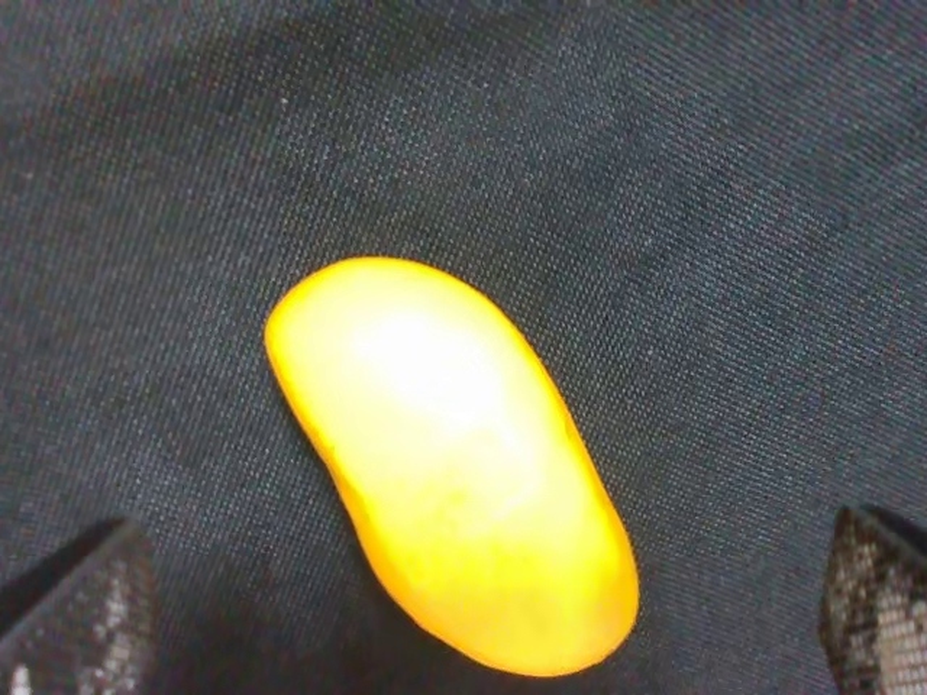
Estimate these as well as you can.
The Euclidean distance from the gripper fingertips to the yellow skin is 7.3 cm.
